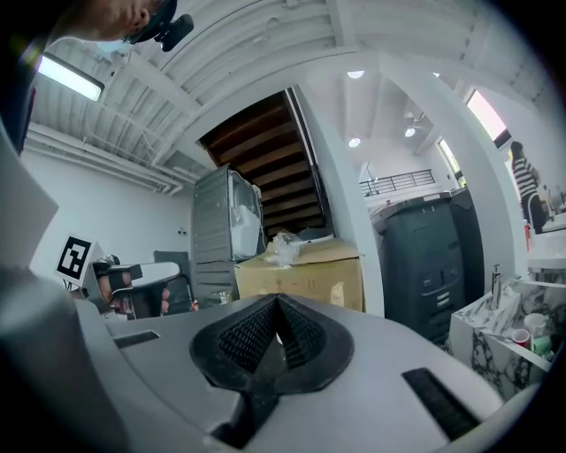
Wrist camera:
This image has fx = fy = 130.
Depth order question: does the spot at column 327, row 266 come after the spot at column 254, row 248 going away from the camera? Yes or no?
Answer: no
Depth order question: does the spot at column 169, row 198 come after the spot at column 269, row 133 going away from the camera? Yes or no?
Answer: yes
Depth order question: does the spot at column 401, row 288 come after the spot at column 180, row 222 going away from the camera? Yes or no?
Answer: no
